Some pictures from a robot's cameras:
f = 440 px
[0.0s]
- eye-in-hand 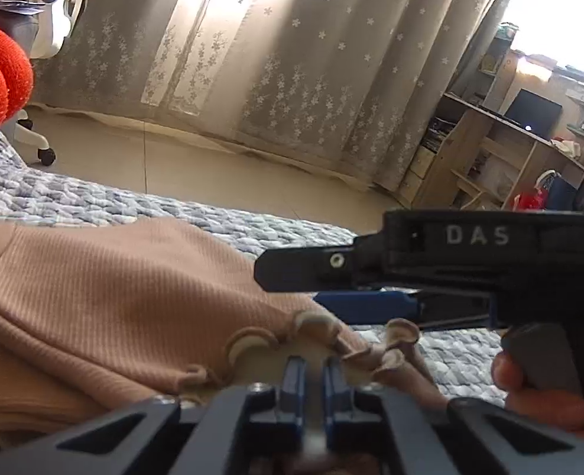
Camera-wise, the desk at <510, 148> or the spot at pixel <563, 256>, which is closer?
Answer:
The spot at pixel <563, 256>.
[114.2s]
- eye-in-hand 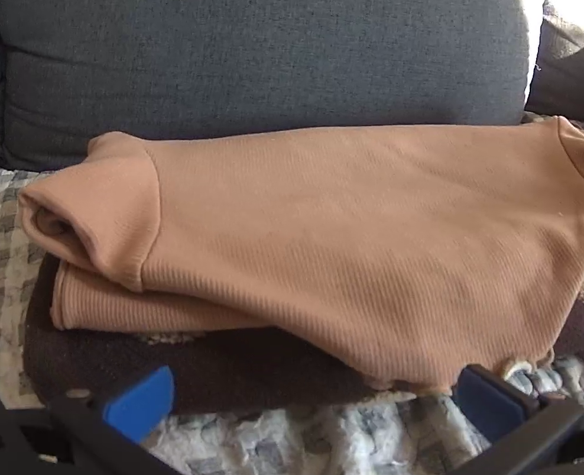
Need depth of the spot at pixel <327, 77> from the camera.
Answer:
~0.35 m.
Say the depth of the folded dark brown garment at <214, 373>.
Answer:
~0.19 m.
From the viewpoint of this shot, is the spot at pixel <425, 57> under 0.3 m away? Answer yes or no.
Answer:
No.
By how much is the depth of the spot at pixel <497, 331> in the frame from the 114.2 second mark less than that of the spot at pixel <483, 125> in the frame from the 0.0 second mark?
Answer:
2.14 m.
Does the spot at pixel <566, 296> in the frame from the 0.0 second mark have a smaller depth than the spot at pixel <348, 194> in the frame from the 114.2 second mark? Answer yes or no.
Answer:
Yes.
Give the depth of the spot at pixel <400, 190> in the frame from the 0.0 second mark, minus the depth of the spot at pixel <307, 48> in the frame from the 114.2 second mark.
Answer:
2.20 m.
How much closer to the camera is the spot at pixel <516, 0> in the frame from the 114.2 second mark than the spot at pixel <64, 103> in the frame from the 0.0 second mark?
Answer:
1.40 m.
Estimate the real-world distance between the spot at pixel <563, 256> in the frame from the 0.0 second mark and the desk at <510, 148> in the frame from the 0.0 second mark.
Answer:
~2.38 m.
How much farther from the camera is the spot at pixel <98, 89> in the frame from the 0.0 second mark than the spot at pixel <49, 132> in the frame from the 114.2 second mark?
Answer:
1.45 m.
